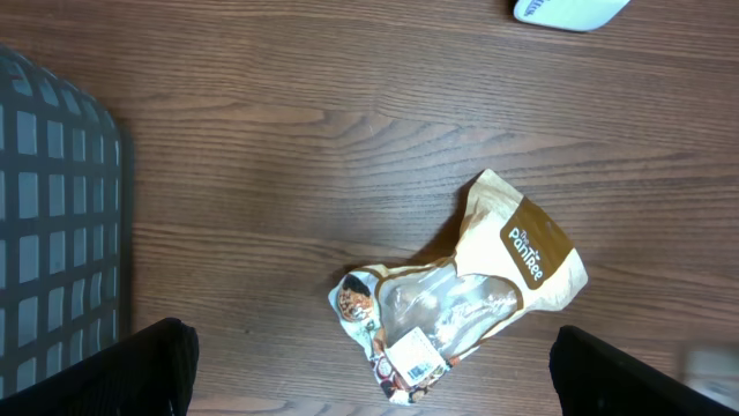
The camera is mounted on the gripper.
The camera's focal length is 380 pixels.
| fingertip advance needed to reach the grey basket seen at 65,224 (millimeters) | 139 |
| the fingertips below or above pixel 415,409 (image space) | above |
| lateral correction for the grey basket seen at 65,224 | left |
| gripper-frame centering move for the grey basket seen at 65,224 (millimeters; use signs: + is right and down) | -197, 42 |
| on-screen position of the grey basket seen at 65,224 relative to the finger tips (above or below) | above |
